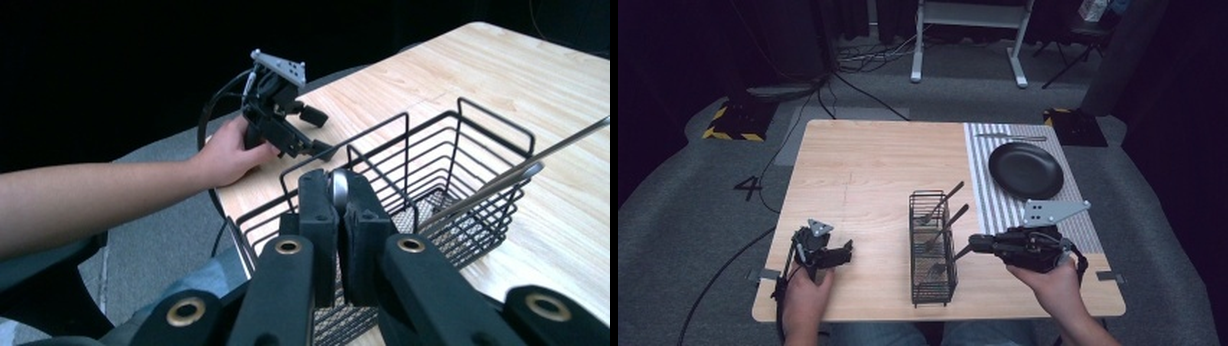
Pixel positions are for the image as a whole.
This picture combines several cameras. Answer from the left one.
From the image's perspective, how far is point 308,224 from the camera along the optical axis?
76 mm

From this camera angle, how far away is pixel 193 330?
5.0 centimetres

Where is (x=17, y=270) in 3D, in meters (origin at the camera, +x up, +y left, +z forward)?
(-0.121, 0.356, 0.387)

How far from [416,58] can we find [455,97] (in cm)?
13.8

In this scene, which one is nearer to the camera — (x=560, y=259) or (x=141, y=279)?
(x=560, y=259)

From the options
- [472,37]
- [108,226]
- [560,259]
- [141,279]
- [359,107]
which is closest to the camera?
[560,259]

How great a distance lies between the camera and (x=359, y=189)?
91 millimetres

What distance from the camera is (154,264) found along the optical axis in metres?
1.168

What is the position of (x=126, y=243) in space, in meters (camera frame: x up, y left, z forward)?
(-0.286, 0.729, 1.269)

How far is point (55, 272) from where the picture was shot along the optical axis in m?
0.393

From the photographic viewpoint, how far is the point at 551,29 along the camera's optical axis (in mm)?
1338

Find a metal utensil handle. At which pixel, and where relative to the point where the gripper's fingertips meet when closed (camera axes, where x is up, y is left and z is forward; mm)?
(339,189), offset (2, -1, -20)

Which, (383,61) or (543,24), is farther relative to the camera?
(543,24)

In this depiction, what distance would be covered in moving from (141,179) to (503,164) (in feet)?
1.422

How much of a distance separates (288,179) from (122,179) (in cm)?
20.0

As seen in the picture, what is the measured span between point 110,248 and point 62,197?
3.632 feet

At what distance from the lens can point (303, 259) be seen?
0.065 m

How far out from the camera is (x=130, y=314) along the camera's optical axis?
3.430ft
